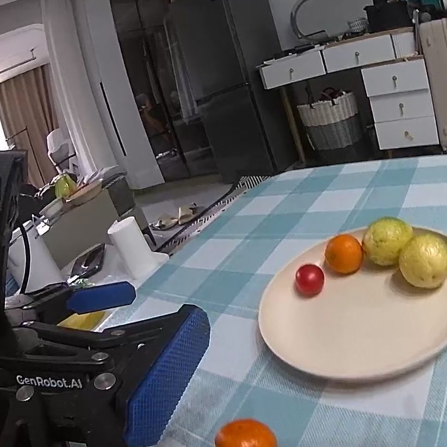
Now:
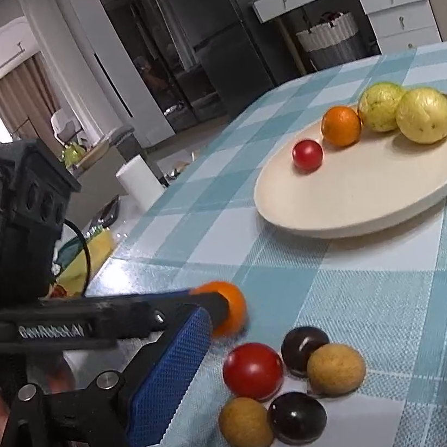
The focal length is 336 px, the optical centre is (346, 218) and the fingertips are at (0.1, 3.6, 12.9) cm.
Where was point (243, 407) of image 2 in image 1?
out of view
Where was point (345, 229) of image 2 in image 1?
[343, 377]
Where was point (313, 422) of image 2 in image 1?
out of view
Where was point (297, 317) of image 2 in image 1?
[298, 445]
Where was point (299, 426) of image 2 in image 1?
out of view
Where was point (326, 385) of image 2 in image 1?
out of view
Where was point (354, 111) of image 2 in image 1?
[358, 243]
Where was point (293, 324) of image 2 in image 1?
out of view
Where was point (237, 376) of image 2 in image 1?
out of view
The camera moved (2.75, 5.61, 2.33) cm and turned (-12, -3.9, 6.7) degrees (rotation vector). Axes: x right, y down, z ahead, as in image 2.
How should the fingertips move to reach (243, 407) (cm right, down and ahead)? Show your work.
Match in image 1: out of view, so can't triangulate
Depth ~ 13.7 cm
Right of the camera ~ -5.0 cm
Down from the camera ~ 9.1 cm
From the fingertips = (right, down, depth) - fingertips = (-5.0, 9.1, 13.7) - (0.1, 3.6, 12.9) = (-5.1, 5.5, 0.8) cm
Would closing now pinch that exact spot? no
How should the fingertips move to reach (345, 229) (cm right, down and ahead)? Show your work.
Match in image 1: (343, 377)
Lens distortion: too large to triangulate
Depth ~ 21.0 cm
Right of the camera = (x - centre x) * depth / focal length = (345 - 346) * 21.0 / 336 = -0.1 cm
Down from the camera = (y - centre y) * depth / focal length = (229 - 218) * 21.0 / 336 = 0.7 cm
From the fingertips = (right, down, depth) - fingertips = (-0.1, 0.7, 21.0) - (0.1, 3.6, 12.9) = (-0.2, -2.9, 8.1) cm
Would closing now pinch that exact spot? no
